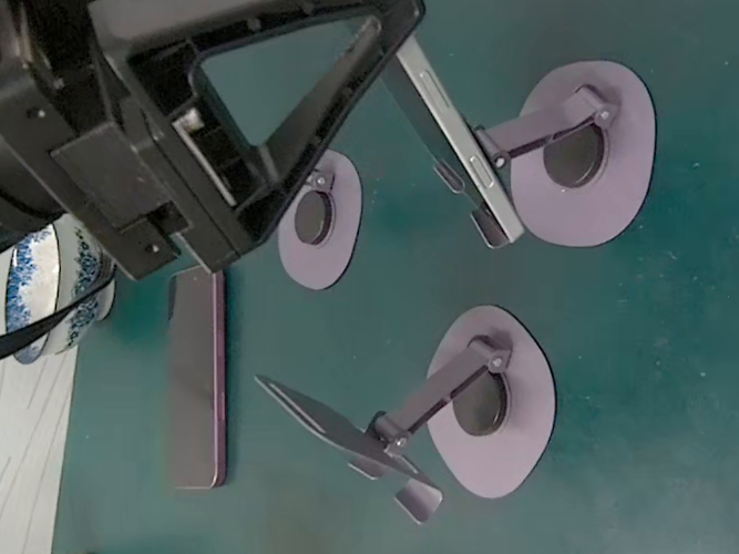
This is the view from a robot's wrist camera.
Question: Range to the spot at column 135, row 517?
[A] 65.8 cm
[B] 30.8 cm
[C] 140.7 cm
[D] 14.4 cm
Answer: A

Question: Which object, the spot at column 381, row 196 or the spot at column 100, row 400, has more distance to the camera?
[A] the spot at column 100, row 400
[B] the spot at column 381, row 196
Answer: A

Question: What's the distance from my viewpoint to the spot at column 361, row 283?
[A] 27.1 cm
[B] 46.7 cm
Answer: B

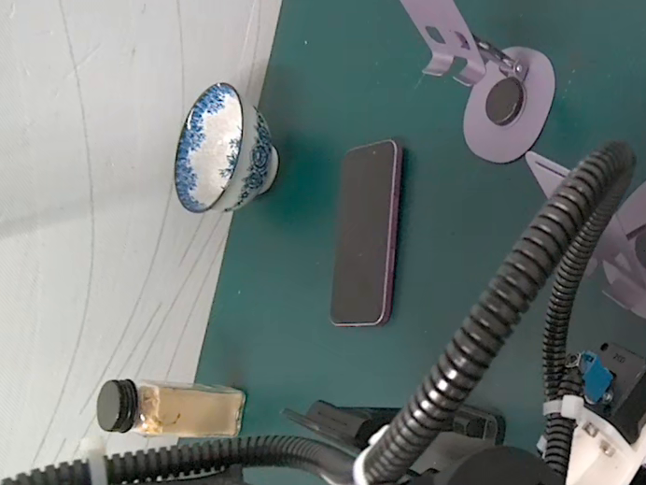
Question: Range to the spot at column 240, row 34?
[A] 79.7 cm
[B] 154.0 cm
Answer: A

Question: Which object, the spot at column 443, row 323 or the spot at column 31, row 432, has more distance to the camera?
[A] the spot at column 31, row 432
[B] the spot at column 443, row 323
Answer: A

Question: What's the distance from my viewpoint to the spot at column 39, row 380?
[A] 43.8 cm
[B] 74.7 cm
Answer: B

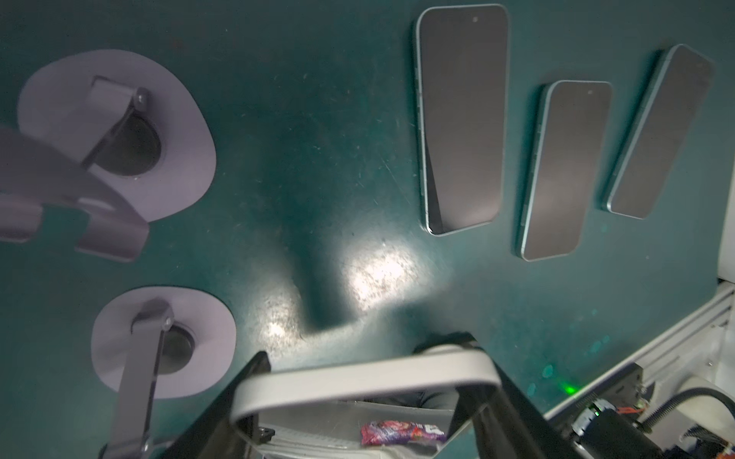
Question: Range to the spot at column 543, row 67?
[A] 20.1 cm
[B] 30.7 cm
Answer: A

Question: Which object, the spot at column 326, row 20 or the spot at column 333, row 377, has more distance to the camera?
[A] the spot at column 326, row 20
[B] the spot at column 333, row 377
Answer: A

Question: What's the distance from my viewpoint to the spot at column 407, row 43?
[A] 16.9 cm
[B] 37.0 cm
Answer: A

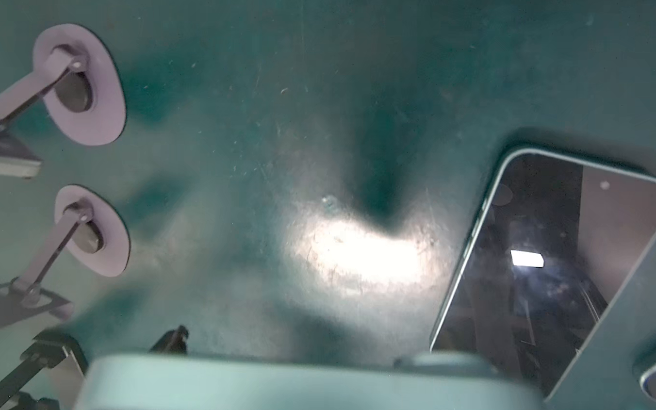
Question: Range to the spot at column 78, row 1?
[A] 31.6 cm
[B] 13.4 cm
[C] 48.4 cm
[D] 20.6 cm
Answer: D

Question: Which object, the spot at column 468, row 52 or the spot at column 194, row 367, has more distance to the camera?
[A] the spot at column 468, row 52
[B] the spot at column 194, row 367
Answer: A

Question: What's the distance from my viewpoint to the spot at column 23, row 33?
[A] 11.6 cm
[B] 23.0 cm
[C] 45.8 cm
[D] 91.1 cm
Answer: B

